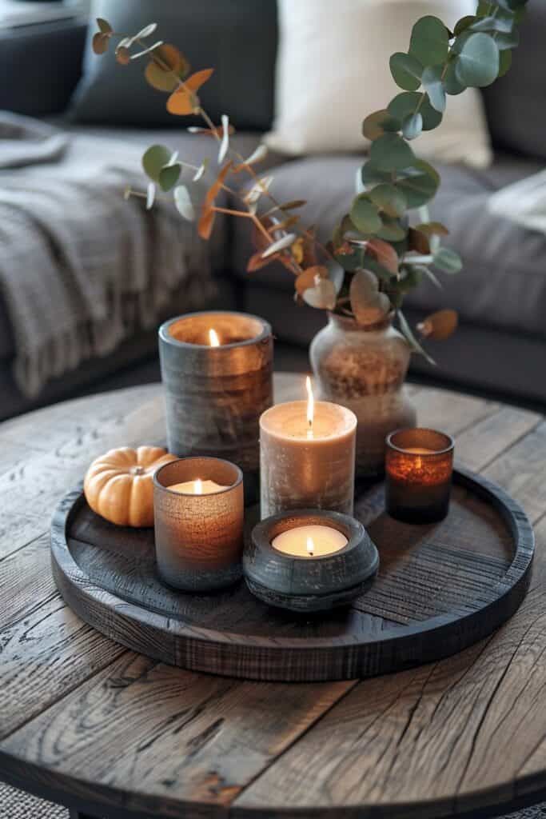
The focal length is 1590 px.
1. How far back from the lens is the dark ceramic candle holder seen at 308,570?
Approx. 121.5 cm.
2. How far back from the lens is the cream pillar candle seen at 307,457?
Approx. 130.1 cm.
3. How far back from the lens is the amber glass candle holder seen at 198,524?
Approx. 126.0 cm.
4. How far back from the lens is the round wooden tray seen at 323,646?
Approx. 118.2 cm.
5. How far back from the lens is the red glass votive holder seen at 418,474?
Approx. 138.0 cm.
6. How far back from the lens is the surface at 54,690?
Approx. 118.1 cm.
